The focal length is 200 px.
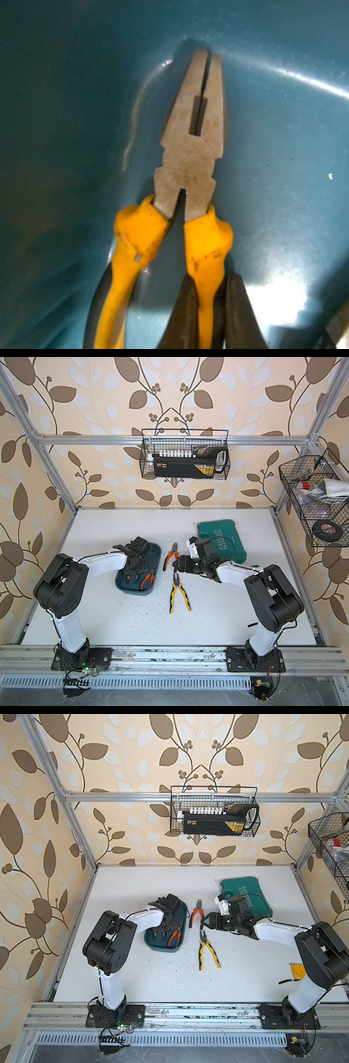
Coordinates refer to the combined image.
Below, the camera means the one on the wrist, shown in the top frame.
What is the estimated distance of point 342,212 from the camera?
7.9 centimetres

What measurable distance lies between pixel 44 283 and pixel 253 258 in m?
0.08

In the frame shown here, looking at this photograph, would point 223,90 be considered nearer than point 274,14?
No

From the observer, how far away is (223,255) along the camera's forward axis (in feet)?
0.25

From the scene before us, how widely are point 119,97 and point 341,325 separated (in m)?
0.13

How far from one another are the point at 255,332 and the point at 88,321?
7.6cm

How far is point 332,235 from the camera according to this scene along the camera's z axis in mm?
81

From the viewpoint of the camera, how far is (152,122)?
9.3 cm

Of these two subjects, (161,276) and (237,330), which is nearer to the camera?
(237,330)

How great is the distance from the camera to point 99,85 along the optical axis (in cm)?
7.3

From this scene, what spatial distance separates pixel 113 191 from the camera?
0.320 feet

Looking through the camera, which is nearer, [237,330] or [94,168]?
[237,330]

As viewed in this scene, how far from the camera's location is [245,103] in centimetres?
8.3

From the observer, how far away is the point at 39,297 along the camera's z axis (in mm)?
79

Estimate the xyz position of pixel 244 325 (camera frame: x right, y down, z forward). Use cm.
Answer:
(2.3, 4.5, 6.0)

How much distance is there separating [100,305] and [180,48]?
0.365 feet

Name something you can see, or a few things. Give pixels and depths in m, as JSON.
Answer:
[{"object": "yellow-handled pliers", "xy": [191, 156], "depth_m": 0.081}]

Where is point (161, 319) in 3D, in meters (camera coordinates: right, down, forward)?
(-0.006, 0.070, 0.104)
